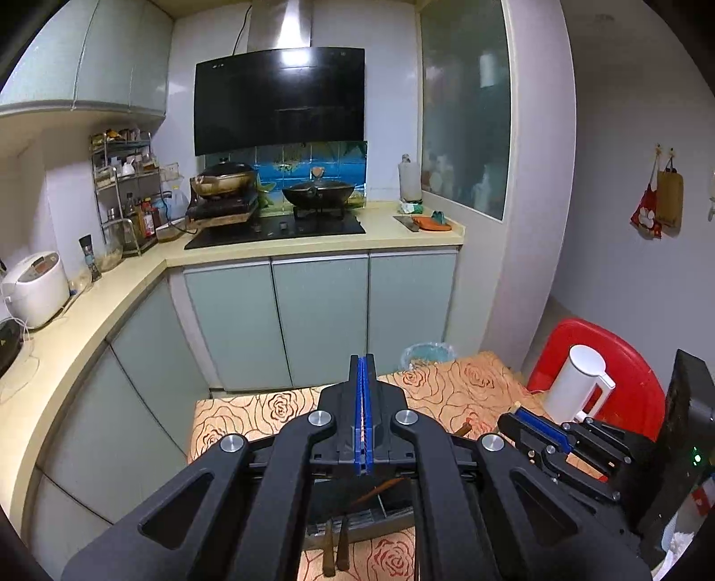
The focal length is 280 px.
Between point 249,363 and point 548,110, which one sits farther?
point 249,363

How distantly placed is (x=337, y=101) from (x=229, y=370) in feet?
4.524

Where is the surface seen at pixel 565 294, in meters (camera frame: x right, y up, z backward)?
(1.727, 0.019, -1.812)

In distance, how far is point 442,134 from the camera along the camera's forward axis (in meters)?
1.086

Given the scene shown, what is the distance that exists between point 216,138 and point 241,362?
1.085 meters

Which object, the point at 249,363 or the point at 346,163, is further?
the point at 346,163

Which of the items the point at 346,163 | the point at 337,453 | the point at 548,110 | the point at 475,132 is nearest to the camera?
the point at 337,453

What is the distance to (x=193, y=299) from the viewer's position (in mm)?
972

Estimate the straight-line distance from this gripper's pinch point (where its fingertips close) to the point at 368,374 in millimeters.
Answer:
25

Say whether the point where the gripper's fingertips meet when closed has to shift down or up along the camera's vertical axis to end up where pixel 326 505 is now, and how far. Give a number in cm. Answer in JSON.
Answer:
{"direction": "down", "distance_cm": 18.8}

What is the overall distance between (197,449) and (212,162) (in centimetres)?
136.6

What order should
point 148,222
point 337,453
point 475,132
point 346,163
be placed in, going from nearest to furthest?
1. point 337,453
2. point 475,132
3. point 148,222
4. point 346,163

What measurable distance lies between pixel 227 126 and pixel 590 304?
2.611 metres

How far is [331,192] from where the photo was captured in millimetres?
1049

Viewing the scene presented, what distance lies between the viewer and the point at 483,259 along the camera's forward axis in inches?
36.29

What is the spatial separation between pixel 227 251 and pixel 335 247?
40.0 cm

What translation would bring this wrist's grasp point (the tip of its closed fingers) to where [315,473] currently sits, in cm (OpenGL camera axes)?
(-1.2, -1.7, 6.2)

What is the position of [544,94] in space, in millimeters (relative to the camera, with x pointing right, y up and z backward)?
(596, 642, -540)

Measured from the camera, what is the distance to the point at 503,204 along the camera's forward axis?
768 millimetres

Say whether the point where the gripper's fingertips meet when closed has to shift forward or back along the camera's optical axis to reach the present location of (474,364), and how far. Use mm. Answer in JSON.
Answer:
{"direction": "forward", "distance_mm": 431}

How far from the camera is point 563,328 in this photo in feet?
2.380

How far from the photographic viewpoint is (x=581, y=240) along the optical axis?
1561mm

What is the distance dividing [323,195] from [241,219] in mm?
338

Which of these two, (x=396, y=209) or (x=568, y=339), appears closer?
(x=568, y=339)

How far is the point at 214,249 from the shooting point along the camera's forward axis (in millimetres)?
922

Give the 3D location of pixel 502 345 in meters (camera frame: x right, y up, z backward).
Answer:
(0.600, -0.202, -1.009)

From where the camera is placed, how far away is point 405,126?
128.4 centimetres
